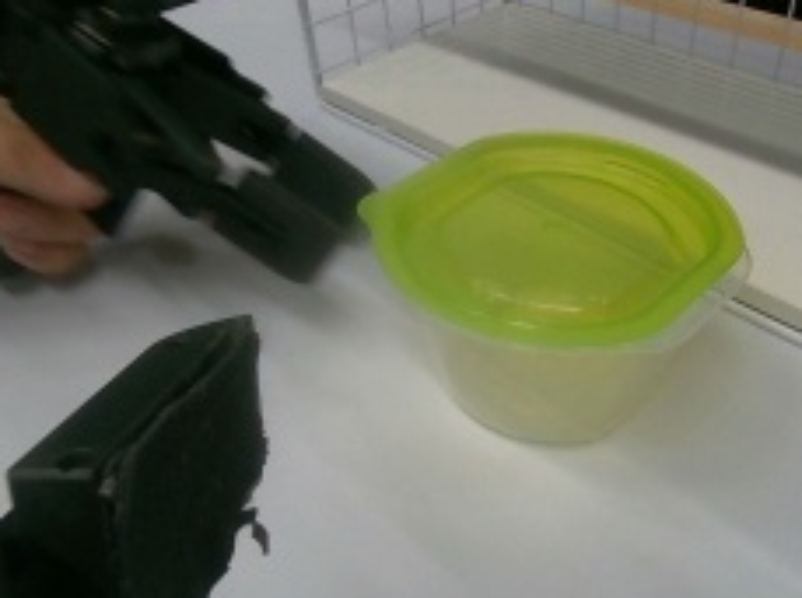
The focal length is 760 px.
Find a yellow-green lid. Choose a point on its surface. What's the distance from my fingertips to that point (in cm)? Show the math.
Where the fingertips would meet: pixel (535, 372), depth ≈ 11.2 cm
Yellow-green lid: pixel (555, 236), depth ≈ 23.1 cm
Forward = object depth - fingertip depth = 23.1 - 11.2 = 11.9 cm
Right of the fingertips ≈ 1.5 cm
Down from the fingertips ≈ -3.4 cm
Total distance = sqrt(forward^2 + right^2 + down^2) = sqrt(11.9^2 + 1.5^2 + (-3.4)^2) = 12.5 cm
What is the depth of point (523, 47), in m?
0.438
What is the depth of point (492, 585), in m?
0.208
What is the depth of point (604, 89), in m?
0.395
